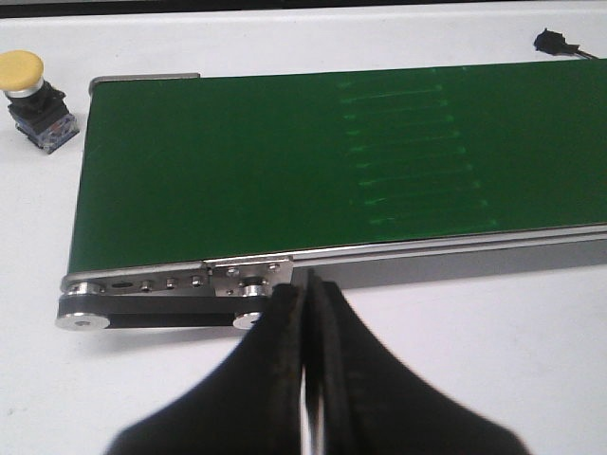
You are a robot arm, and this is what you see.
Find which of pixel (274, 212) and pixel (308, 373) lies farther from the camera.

Pixel (274, 212)

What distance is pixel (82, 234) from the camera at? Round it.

Approx. 0.28 meters

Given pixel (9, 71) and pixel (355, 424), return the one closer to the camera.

Pixel (355, 424)

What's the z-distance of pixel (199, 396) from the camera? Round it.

Approx. 0.07 meters

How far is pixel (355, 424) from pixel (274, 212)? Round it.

Approx. 0.23 meters

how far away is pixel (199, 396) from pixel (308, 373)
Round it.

Approx. 0.05 meters

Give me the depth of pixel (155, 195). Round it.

Approx. 0.29 meters

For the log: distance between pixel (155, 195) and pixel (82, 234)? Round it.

Approx. 0.05 meters

